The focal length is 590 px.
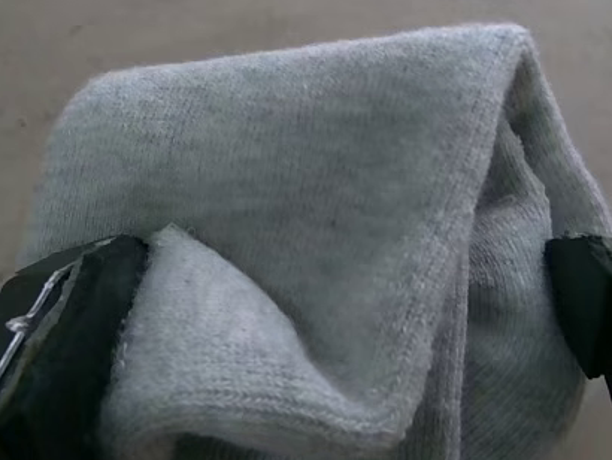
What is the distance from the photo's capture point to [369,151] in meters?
0.092

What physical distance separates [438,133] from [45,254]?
0.070 m

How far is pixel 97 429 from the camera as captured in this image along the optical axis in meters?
0.071

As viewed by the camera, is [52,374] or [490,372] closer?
[52,374]

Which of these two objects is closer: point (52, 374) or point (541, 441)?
point (52, 374)

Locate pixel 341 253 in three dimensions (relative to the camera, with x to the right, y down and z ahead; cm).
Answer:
(0.5, 0.3, 9.0)

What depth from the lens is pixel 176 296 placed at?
3.43 inches

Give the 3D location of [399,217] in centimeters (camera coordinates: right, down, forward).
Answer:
(1.4, -0.2, 8.6)

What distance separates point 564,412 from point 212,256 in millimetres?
61

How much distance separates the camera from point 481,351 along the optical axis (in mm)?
93

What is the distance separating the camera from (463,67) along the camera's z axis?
0.293 ft

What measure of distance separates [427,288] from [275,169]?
3.4 cm

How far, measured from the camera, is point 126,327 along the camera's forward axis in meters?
0.083

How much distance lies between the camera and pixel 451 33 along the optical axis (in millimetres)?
93

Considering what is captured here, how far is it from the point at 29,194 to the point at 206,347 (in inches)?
2.45

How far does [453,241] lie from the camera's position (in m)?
0.082

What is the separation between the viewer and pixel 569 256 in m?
0.092

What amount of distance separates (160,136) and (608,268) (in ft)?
0.244

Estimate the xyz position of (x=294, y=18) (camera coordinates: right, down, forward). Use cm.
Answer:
(-0.3, -4.9, 13.3)

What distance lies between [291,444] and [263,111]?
0.055m
